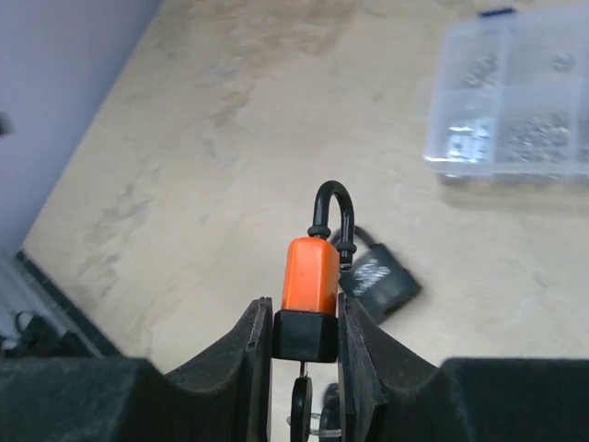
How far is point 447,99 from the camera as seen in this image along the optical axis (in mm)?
317

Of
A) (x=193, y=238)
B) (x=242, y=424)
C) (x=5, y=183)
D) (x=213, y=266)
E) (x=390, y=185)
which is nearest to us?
(x=242, y=424)

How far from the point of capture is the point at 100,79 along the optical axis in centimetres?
67.5

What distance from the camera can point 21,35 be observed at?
585mm

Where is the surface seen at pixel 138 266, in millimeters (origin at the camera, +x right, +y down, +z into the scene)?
(-191, 56, 497)

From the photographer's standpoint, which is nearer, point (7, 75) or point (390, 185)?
point (390, 185)

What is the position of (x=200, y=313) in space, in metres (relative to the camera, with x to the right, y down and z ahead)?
(-0.099, 0.098, 0.424)

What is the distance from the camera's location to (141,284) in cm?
48.4

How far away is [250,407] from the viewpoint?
78mm

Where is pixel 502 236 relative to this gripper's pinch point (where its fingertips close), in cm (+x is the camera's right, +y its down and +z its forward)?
(15.6, -1.6, 15.4)

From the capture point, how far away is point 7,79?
591mm

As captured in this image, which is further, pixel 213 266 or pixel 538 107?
pixel 213 266

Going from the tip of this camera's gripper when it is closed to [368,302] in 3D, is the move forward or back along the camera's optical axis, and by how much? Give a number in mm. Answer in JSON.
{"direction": "forward", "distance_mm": 161}

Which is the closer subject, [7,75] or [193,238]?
[193,238]

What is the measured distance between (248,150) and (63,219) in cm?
33.8

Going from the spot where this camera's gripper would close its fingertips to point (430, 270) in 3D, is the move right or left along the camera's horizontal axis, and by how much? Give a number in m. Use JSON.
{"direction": "right", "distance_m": 0.106}

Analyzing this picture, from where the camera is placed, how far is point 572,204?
0.284 m

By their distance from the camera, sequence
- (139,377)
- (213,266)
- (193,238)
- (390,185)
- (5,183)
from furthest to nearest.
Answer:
(5,183)
(193,238)
(213,266)
(390,185)
(139,377)

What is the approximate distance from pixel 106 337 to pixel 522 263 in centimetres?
45.5

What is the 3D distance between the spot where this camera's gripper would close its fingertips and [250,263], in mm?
270

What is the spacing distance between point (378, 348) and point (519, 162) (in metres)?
0.241

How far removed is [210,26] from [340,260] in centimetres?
53.4

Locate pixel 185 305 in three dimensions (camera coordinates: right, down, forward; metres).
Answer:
(-0.118, 0.092, 0.439)

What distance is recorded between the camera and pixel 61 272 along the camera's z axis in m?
0.573

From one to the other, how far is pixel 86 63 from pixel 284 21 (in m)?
0.352

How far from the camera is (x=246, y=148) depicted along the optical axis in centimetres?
47.0

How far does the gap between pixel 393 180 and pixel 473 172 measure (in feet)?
0.271
